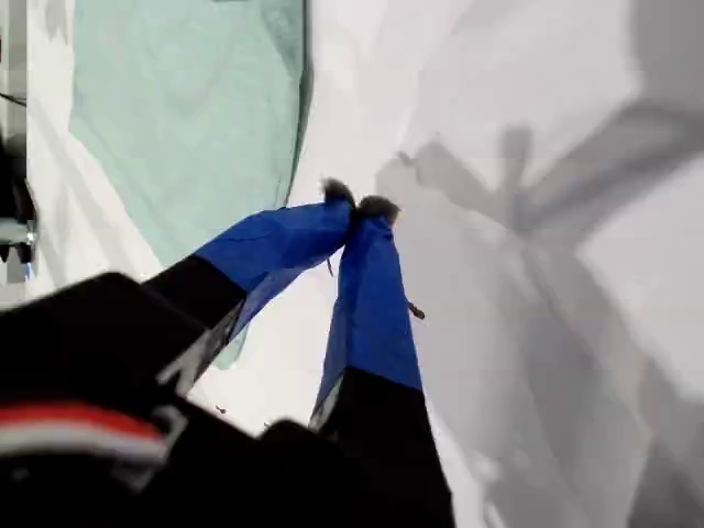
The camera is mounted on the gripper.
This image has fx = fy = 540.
### distance camera the point at x=675, y=253
I need it in mm. Digits only.
131

### is the point at x=504, y=176 nearer to camera compared to the point at x=616, y=158
no

### From the camera's point of view, which is nearer: the point at x=534, y=134 or the point at x=414, y=146?
point at x=534, y=134

